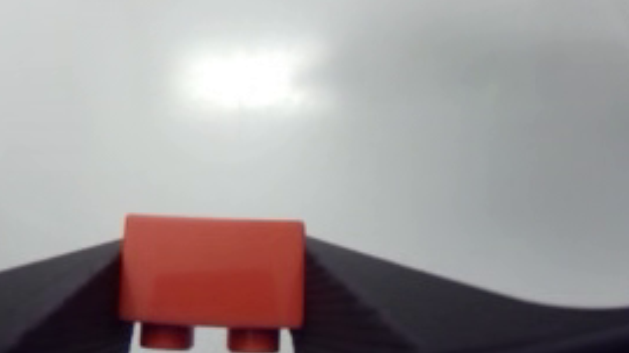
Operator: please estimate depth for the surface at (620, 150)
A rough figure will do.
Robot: 0.30 m.
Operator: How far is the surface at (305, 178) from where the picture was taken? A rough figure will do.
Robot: 0.28 m.
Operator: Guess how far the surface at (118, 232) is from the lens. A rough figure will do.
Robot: 0.26 m.
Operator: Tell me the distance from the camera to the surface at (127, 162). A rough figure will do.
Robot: 0.27 m.
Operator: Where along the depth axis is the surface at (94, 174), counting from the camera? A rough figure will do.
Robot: 0.27 m.
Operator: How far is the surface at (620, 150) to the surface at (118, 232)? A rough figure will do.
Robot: 0.30 m.
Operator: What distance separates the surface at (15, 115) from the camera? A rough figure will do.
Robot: 0.28 m.
